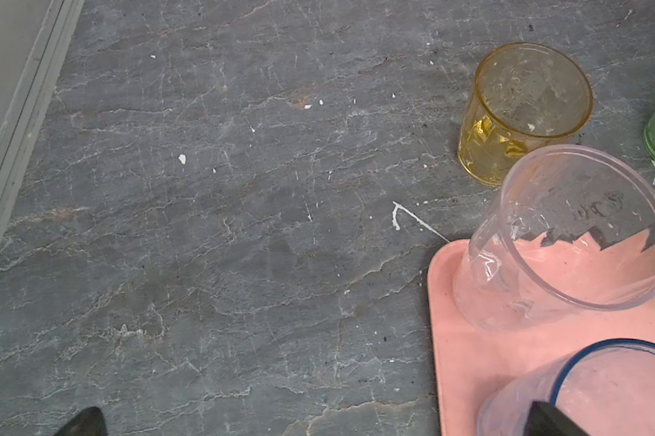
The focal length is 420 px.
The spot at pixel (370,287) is 0.00 metres above the work surface.
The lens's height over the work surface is 0.34 metres.
